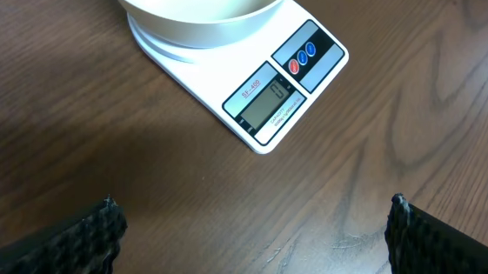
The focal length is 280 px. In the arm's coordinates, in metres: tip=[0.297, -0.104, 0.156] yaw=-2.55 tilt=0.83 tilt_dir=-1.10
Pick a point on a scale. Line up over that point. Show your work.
Scale: pixel (258, 78)
Spot straight below the gripper: (232, 222)
Error right in the image ≈ 0.018 m
Error up in the image ≈ 0.130 m
Image right, in the arm's axes = (cos(yaw), sin(yaw)) = (cos(-2.55), sin(-2.55)) = (-0.830, -0.558)
Image up, in the arm's axes = (-sin(yaw), cos(yaw)) = (0.558, -0.830)
Move = error right × image right + error up × image up = 0.018 × (-0.830, -0.558) + 0.130 × (0.558, -0.830) = (0.058, -0.118) m
Goal = tip + move = (0.297, -0.104) + (0.058, -0.118) = (0.355, -0.222) m
Distance to move = √(0.058² + (-0.118)²) = 0.131 m
Lined up already (within 0.02 m)? 0.131 ≥ 0.02, so no
